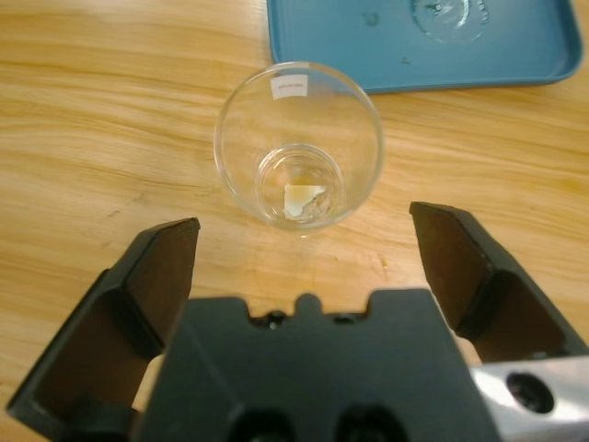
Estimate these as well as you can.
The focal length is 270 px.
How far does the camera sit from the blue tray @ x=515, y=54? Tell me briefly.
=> Looks like 20.5 cm.
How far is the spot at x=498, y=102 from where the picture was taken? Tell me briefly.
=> The spot at x=498, y=102 sits about 20.4 cm away.
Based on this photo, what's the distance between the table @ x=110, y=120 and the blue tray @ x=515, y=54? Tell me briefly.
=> My estimate is 31.0 cm.
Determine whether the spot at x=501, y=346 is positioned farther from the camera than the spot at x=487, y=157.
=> No
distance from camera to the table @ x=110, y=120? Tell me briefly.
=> The depth is 19.9 cm.
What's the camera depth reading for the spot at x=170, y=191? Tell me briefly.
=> I'd say 19.6 cm.
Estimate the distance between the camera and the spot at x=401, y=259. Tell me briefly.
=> About 19.4 cm from the camera.
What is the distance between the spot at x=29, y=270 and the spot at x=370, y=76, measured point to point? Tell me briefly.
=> Looks like 28.2 cm.
